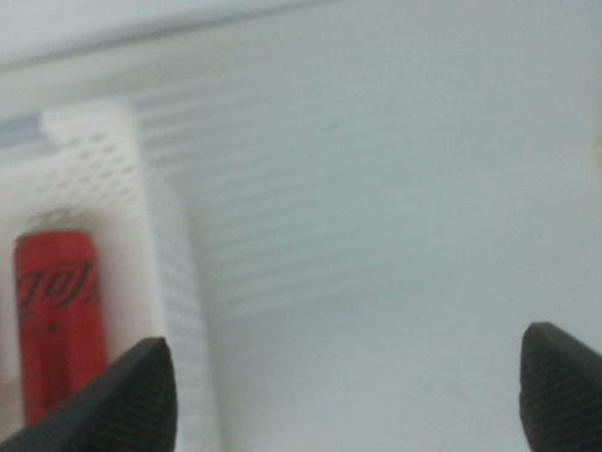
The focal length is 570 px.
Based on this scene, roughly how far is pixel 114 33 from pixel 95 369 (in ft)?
0.96

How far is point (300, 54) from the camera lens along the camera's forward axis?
0.51 meters

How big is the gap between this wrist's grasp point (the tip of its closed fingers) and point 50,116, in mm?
293

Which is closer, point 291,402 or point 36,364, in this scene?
point 36,364

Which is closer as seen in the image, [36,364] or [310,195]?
[36,364]

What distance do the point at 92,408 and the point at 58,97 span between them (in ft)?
1.62

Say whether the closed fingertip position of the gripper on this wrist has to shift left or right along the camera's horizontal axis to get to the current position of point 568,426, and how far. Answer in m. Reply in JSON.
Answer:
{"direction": "right", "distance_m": 0.034}

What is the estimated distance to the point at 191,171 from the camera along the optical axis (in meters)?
0.49

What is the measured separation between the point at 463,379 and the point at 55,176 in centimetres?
31.4

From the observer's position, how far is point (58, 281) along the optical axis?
40.7 centimetres

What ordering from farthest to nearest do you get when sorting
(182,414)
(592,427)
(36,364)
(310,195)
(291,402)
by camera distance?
(310,195)
(291,402)
(36,364)
(182,414)
(592,427)

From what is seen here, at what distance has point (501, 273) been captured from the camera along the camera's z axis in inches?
17.05

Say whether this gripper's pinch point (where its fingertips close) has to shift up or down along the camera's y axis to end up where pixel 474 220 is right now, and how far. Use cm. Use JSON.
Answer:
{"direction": "up", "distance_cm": 3.4}

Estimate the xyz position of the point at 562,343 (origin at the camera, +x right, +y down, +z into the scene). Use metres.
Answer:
(0.048, 0.021, 0.101)

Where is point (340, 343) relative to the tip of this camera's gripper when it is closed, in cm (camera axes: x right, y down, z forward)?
(1.8, 6.1, 31.7)

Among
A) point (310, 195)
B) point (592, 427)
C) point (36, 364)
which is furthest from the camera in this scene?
point (310, 195)

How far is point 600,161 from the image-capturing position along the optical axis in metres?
0.45

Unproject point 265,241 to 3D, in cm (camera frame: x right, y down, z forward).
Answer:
(-2.9, 1.3, 46.4)

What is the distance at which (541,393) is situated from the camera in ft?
0.34

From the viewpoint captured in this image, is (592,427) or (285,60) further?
(285,60)

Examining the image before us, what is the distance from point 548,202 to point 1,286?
427 millimetres

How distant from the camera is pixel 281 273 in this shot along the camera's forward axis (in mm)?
455

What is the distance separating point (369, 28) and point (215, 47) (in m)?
0.14

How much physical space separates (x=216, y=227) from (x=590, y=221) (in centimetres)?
29.9

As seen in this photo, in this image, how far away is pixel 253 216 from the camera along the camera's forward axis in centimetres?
47.1

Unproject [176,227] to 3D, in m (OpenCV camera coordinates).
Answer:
(-0.096, 0.001, 0.444)

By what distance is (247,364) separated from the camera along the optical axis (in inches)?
17.27
